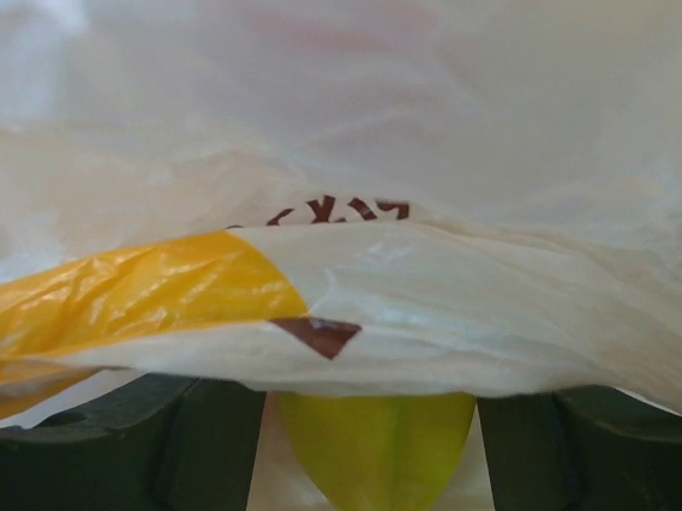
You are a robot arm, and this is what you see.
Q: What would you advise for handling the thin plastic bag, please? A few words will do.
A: Pull gently to avoid tearing it.
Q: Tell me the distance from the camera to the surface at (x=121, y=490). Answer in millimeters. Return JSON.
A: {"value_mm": 64}
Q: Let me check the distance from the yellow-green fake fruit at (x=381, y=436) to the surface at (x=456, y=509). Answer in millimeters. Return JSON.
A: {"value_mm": 52}
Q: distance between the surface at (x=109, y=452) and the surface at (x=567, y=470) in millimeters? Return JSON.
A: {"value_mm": 63}
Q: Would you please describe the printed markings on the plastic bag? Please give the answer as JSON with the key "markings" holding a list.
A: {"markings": ["yellow-orange printed area", "dark brown partial lettering", "dark brown angular shape"]}
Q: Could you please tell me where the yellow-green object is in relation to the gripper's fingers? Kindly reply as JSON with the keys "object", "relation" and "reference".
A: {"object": "yellow-green object", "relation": "between", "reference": "dark gripper fingers"}
